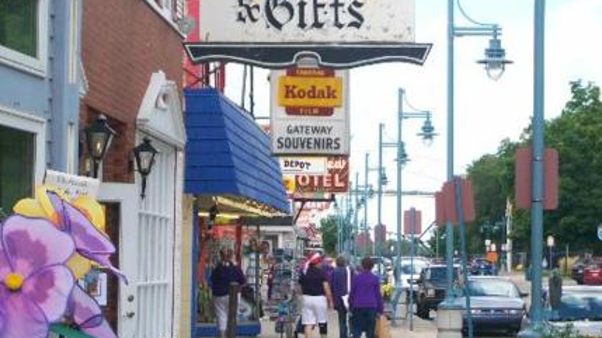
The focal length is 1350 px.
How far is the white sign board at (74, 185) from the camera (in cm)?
884.4
